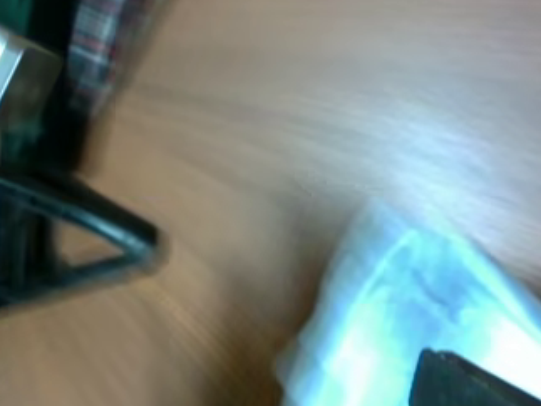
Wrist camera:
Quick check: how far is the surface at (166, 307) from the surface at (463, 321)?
192 millimeters
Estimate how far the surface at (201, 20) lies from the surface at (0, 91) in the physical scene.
214 millimeters
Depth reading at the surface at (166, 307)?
356 millimeters
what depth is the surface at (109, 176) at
452 millimeters
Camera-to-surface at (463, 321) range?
228 millimeters
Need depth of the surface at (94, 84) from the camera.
508 millimeters
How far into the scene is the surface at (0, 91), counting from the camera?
228 millimeters
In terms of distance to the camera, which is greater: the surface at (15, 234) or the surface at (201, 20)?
the surface at (201, 20)
